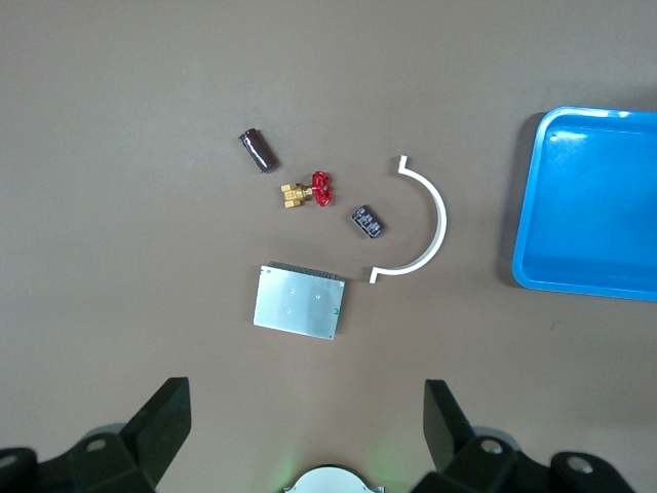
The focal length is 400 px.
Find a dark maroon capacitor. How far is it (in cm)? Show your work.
Pixel: (252, 139)
Endpoints: (246, 131), (271, 168)
Size in pixels = √((271 - 246)² + (168 - 131)²) = 45 px
Real size ≈ 6.4 cm
Depth = focal length · real size / size in pixels = 400 · 6.4 / 45 = 56.9 cm
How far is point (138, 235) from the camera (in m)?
0.646
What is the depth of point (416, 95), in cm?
57.9
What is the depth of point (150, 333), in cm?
67.9
